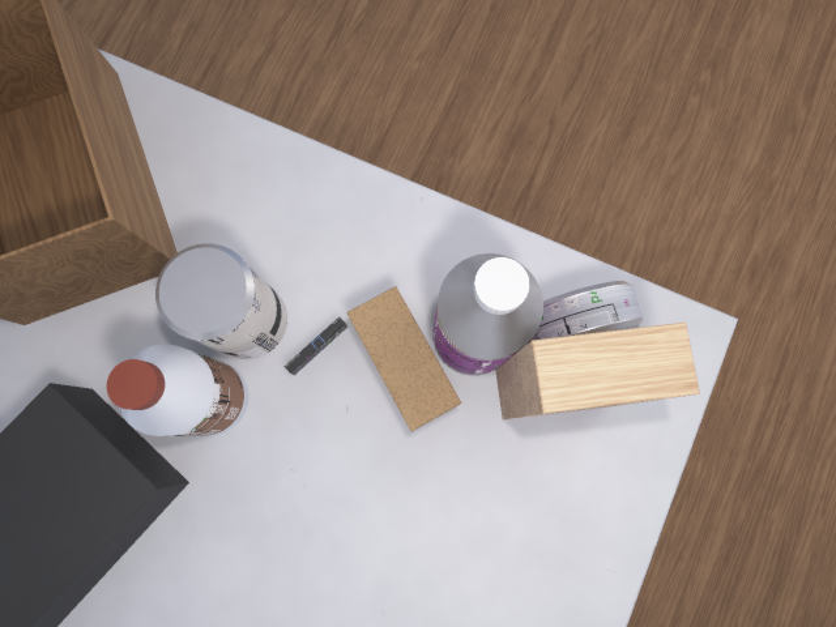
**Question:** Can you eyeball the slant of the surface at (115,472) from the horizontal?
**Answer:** 0 degrees.

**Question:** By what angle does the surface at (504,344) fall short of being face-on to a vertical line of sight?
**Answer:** 62 degrees.

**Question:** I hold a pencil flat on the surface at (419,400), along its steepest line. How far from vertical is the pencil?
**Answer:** 90 degrees.

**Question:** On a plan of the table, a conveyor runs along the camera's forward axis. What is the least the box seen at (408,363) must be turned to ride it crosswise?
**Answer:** 61 degrees.

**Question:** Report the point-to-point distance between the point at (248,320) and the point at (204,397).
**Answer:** 5.8 centimeters.

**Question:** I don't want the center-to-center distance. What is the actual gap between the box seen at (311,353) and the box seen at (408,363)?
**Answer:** 0.5 centimeters.

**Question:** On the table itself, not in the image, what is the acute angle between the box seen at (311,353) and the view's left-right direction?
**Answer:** 43 degrees.

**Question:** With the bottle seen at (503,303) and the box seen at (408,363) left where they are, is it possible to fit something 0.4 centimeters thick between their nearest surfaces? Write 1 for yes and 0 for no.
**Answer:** 1

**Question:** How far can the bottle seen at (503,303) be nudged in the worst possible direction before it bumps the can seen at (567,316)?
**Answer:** 0.5 centimeters.

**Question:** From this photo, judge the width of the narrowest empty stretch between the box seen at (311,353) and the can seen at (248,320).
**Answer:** 2.0 centimeters.

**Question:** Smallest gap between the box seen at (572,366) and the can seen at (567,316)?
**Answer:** 0.6 centimeters.

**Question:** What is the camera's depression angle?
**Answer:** 80 degrees.

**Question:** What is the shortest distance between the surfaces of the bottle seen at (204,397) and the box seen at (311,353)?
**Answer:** 3.7 centimeters.

